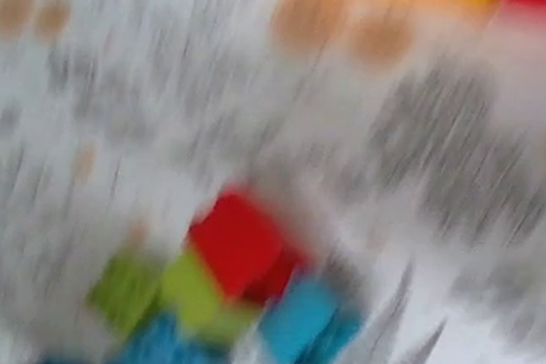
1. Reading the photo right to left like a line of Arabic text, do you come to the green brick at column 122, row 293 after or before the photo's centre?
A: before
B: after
B
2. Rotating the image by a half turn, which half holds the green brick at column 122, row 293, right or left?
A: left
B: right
B
